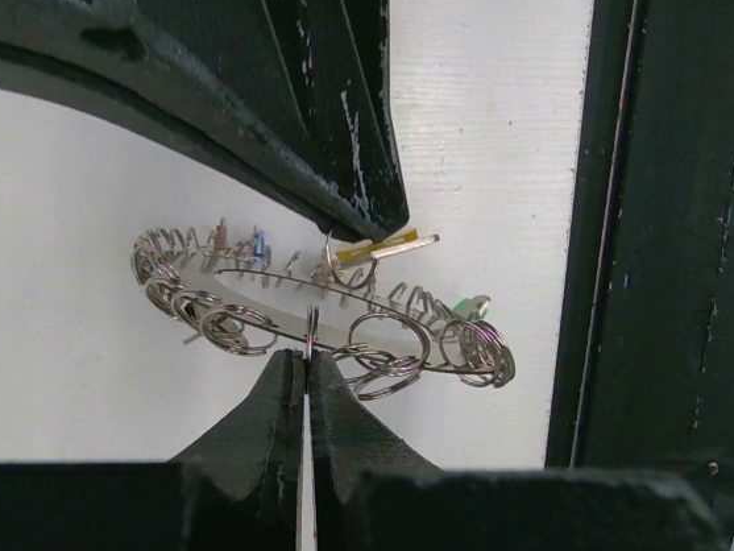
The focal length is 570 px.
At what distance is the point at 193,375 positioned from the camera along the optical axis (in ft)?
1.26

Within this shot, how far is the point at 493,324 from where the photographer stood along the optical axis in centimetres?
37.1

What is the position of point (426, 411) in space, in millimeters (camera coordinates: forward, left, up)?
(383, -39, -91)

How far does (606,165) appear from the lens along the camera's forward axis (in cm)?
36.0

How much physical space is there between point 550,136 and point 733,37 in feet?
0.37

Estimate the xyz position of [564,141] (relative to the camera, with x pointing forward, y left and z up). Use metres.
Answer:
(0.358, -0.118, 0.080)

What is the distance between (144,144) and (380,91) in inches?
11.12

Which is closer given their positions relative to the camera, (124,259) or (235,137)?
(235,137)

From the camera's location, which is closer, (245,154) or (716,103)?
(245,154)

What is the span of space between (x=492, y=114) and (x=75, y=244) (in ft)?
0.93

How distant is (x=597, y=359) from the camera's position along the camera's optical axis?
37.7 centimetres

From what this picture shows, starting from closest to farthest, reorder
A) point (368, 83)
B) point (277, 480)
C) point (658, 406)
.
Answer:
point (277, 480) → point (368, 83) → point (658, 406)

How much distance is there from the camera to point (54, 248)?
0.38 m

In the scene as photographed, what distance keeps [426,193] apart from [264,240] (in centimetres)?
10.7

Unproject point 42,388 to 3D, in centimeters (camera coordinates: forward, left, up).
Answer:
(38.9, 23.4, -8.1)

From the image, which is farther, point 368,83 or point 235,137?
point 368,83

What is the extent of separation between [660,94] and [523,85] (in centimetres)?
7.9

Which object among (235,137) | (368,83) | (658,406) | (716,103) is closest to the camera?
(235,137)

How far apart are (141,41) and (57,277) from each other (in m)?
0.34

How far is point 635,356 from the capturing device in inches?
14.74

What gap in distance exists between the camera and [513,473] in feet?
0.11

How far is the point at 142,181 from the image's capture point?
367 mm

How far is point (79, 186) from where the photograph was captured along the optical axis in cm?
36.9
